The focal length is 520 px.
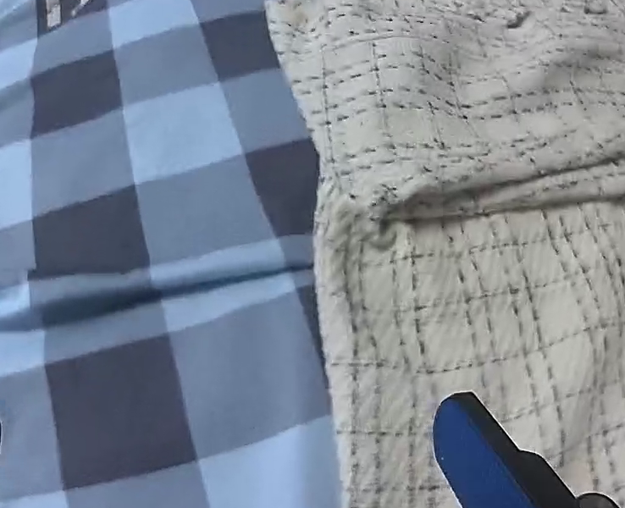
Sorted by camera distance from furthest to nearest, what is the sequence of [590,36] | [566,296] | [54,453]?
[590,36] → [566,296] → [54,453]

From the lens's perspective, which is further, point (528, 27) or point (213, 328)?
point (528, 27)

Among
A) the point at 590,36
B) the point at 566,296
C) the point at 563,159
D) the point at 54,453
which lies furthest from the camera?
the point at 590,36

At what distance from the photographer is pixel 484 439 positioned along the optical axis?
9.3 cm

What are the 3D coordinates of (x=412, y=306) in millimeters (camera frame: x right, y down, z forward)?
(57, 30, 295)

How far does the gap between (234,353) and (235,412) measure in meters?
0.03

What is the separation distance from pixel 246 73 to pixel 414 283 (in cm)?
21.2

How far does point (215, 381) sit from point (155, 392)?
0.112 ft

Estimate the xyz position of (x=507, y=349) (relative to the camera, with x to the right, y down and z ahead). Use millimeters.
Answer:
(116, 55, 289)

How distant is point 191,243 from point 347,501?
179mm

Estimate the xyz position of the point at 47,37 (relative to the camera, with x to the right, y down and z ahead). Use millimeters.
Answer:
(-243, -206, 414)

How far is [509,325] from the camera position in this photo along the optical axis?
0.970 ft

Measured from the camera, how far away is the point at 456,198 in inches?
12.84

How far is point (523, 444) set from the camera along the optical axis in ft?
0.85

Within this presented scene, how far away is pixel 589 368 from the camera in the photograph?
0.28 metres

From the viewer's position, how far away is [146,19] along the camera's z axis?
1.386ft

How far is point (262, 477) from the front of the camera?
0.26 metres

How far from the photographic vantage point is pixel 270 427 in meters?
0.27

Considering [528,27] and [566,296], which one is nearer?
[566,296]

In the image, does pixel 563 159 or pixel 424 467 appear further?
pixel 563 159

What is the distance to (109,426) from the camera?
26.2 centimetres

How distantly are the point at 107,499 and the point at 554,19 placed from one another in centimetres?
52.6

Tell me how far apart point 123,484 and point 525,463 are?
231mm
